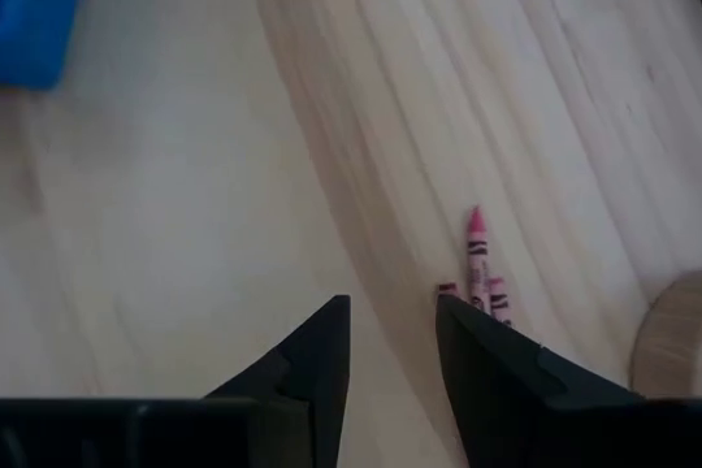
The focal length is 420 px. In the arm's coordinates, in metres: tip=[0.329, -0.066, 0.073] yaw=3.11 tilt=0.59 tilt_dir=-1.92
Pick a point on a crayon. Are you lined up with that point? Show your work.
Crayon: at (477, 241)
Where the gripper would land: (344, 313)
Error right in the picture ≈ 0.064 m
Error up in the picture ≈ 0.034 m
Picture right, in the arm's axes = (cos(yaw), sin(yaw)) = (cos(3.11), sin(3.11)) = (-1.000, 0.032)
Picture up, in the arm's axes = (-sin(yaw), cos(yaw)) = (-0.032, -1.000)
Move = error right × picture right + error up × picture up = 0.064 × (-1.000, 0.032) + 0.034 × (-0.032, -1.000) = (-0.065, -0.032) m
Target = tip + move = (0.329, -0.066) + (-0.065, -0.032) = (0.264, -0.098) m
Length of the move = √((-0.065)² + (-0.032)²) = 0.072 m
Lined up (within 0.02 m)? 0.072 ≥ 0.02, so no
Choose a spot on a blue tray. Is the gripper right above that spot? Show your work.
Blue tray: at (1, 37)
Where the gripper would land: (344, 313)
Error right in the picture ≈ -0.113 m
Error up in the picture ≈ 0.077 m
Picture right, in the arm's axes = (cos(yaw), sin(yaw)) = (cos(3.11), sin(3.11)) = (-1.000, 0.032)
Picture up, in the arm's axes = (-sin(yaw), cos(yaw)) = (-0.032, -1.000)
Move = error right × picture right + error up × picture up = -0.113 × (-1.000, 0.032) + 0.077 × (-0.032, -1.000) = (0.111, -0.081) m
Target = tip + move = (0.329, -0.066) + (0.111, -0.081) = (0.440, -0.147) m
Length of the move = √(0.111² + (-0.081)²) = 0.137 m
Lined up (within 0.02 m)? 0.137 ≥ 0.02, so no
